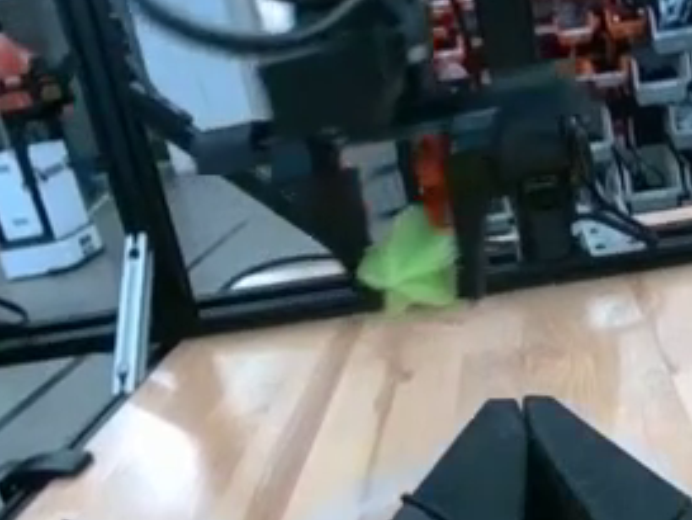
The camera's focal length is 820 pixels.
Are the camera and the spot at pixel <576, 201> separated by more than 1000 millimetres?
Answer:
no
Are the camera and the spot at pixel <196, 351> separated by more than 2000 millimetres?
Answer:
no
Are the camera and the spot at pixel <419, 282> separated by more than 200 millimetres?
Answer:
yes
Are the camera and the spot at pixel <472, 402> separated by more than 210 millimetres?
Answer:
yes
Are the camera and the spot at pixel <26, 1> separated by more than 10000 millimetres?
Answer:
no
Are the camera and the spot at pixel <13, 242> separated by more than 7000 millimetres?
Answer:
no
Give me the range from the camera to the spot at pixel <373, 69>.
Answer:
309 millimetres
